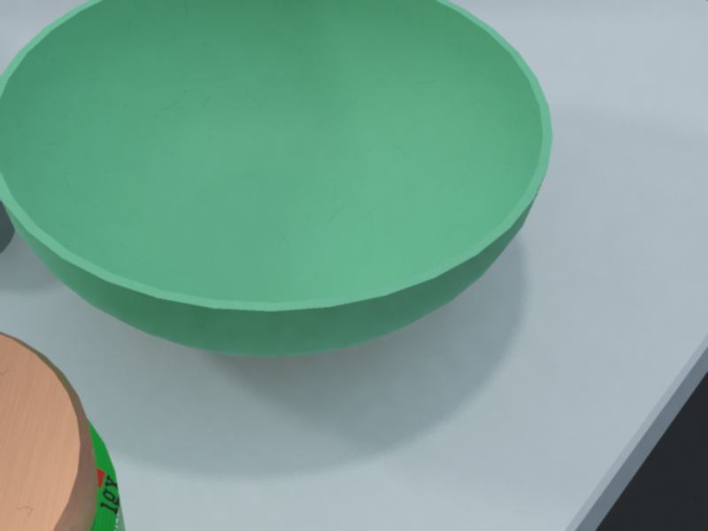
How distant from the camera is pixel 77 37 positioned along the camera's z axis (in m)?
0.413

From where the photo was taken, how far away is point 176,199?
16.67 inches

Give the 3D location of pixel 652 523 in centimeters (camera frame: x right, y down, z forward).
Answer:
(26.9, 23.2, 108.1)

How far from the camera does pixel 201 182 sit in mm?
431

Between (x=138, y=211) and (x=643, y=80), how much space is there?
216 millimetres

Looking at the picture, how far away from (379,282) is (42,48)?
5.36 inches

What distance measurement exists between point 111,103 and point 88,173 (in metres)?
0.030

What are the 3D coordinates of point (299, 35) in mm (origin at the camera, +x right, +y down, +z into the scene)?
(-20, -86, 449)

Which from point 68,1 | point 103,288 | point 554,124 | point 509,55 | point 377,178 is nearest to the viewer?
point 103,288

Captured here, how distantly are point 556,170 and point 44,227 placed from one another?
0.621 ft

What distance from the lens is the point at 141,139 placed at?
1.415 ft

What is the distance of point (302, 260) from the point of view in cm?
40.4

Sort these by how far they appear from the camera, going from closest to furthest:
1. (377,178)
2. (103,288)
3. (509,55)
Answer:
(103,288) < (509,55) < (377,178)

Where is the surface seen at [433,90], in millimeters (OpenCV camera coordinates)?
(29, -63, 433)

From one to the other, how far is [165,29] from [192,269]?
0.096m

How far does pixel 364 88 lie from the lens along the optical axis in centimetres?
44.6

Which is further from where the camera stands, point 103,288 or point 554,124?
point 554,124

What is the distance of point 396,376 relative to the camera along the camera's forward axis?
1.230 ft

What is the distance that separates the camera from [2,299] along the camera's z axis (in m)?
0.392

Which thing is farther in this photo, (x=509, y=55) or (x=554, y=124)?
(x=554, y=124)

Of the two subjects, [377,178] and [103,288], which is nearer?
[103,288]

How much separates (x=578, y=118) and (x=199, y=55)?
149 mm

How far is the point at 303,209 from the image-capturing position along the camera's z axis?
423 millimetres
